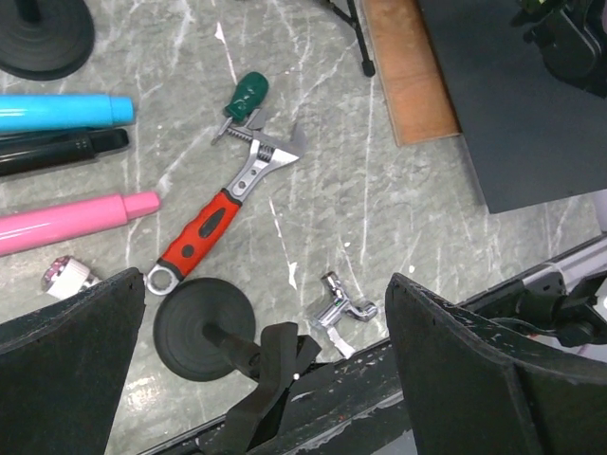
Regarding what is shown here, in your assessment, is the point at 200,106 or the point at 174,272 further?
the point at 200,106

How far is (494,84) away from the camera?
54.6cm

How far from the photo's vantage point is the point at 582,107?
19.61 inches

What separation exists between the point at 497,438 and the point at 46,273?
15.32 inches

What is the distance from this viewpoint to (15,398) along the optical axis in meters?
0.074

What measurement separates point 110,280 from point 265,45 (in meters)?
0.444

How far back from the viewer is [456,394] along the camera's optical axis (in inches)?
3.55

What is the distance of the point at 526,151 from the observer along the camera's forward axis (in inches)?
21.46

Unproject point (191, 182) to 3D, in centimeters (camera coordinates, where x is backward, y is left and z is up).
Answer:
(-44.6, 12.5, 5.0)

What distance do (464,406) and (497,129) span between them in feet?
1.801

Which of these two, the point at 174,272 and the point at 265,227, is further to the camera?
the point at 265,227

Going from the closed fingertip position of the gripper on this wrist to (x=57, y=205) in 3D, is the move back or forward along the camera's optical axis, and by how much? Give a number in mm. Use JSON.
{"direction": "forward", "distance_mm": 220}

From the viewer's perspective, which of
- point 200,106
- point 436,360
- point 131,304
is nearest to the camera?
point 436,360

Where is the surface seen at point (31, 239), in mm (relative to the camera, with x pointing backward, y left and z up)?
(-352, 244, -11)

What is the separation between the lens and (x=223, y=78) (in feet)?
1.547

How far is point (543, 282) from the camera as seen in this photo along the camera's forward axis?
0.661m

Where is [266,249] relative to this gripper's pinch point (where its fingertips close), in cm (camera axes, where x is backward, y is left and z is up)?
(-33.0, 3.0, -0.8)

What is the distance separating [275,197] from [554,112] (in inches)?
14.11

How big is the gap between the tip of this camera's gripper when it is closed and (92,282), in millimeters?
294

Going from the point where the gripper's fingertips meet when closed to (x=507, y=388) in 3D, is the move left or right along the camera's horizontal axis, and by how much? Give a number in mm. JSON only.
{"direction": "right", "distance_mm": 49}

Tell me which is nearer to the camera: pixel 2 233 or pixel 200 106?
pixel 2 233

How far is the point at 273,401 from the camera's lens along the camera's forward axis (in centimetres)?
22.5

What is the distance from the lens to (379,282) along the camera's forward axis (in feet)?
1.784

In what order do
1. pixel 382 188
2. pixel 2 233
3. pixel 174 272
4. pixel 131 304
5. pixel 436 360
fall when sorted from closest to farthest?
1. pixel 436 360
2. pixel 131 304
3. pixel 2 233
4. pixel 174 272
5. pixel 382 188

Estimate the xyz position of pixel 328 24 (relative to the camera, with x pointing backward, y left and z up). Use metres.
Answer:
(-0.540, -0.032, 0.267)

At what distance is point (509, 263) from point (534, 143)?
19.9cm

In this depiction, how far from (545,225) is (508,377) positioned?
0.722m
